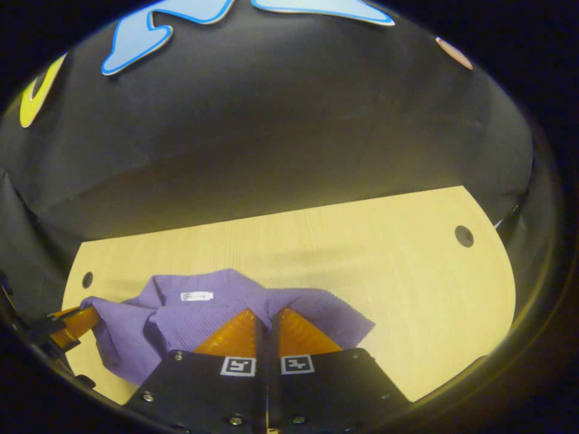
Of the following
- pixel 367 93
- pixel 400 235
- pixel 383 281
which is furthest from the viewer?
pixel 400 235

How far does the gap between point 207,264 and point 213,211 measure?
0.361ft

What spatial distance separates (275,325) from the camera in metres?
0.104

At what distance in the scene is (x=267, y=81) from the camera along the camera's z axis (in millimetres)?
165

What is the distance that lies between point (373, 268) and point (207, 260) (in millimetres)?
268

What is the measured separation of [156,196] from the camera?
0.274 m

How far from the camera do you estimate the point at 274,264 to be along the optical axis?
0.931ft

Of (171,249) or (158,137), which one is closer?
(158,137)

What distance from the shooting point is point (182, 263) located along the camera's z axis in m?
0.287

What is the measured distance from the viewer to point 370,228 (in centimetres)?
32.0

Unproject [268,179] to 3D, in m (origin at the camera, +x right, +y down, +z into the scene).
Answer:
(-0.032, -0.065, 0.289)

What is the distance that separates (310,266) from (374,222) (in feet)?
0.506

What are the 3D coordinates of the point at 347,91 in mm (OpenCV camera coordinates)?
(77, -175, 182)

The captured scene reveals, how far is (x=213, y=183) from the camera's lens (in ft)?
0.912

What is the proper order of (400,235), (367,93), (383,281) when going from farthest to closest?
1. (400,235)
2. (383,281)
3. (367,93)

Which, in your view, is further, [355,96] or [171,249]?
[171,249]

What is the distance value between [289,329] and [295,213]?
27.5 cm

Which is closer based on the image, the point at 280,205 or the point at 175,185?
the point at 175,185

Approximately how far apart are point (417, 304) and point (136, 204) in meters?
0.511

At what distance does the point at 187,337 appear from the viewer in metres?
0.117

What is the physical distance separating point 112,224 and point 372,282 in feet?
1.756

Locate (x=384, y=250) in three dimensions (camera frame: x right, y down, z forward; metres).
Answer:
(0.157, 0.060, 0.285)

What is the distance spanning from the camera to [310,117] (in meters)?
0.211
